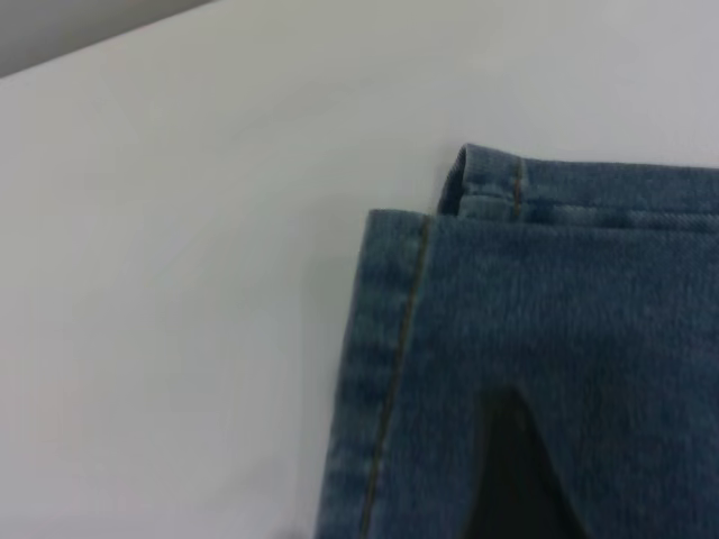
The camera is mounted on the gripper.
The surface at (320, 129) sits 18 cm from the camera.
The camera is separated from the surface at (62, 66) by 20 cm.
The estimated depth of the surface at (10, 221) from the camera is 19 cm.
The camera's distance to the surface at (333, 152) comes out to 18 cm.
